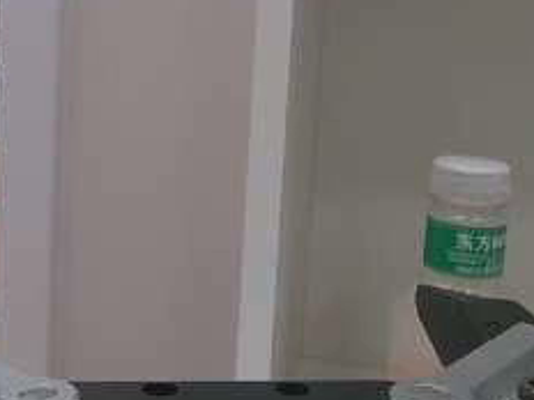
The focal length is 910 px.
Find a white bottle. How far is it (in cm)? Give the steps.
Pixel: (466, 231)
Opposite edges: (421, 262), (503, 283)
Apparent size = sqrt((503 - 421)^2 + (283 - 262)^2) = 85 px
Physical size ≈ 4.2 cm
Distance = focal length * physical size / apparent size = 910 * 4.2 / 85 = 45.0 cm
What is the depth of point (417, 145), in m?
0.676
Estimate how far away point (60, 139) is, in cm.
75.4
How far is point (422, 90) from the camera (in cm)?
67.1
